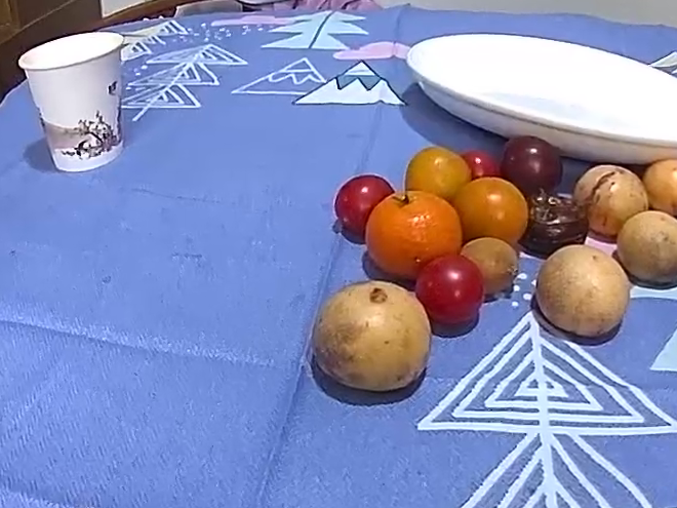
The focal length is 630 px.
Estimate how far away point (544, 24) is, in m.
0.68
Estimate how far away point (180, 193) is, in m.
0.37
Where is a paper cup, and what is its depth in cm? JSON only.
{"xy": [73, 75], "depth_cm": 34.2}
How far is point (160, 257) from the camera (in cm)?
31.6
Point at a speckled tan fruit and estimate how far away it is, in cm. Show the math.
Position in the image: (369, 339)
Edge pixels: (313, 336), (430, 336)
Apparent size = 430 − 313 = 117 px
Physical size ≈ 4.5 cm
Depth = focal length × physical size / apparent size = 630 × 4.5 / 117 = 24.2 cm
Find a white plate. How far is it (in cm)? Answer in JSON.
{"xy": [592, 103], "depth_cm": 48.9}
